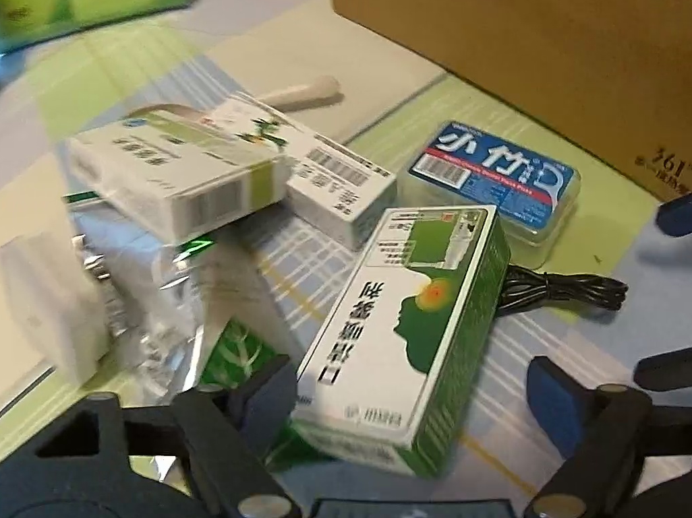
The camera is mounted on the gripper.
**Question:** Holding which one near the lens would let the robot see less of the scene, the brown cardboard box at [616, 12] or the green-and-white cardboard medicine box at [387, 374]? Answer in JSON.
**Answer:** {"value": "the brown cardboard box"}

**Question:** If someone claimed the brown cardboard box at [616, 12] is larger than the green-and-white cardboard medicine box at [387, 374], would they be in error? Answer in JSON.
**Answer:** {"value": "no"}

